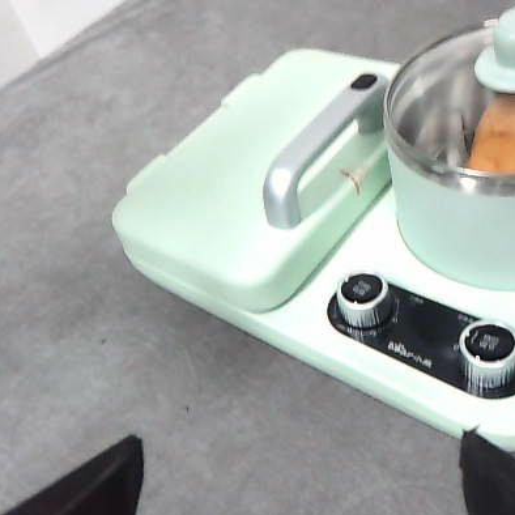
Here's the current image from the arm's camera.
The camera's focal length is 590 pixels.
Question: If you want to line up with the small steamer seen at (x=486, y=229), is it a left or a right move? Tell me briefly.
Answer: Right!

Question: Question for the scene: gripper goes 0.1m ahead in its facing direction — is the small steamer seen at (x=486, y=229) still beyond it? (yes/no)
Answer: Yes.

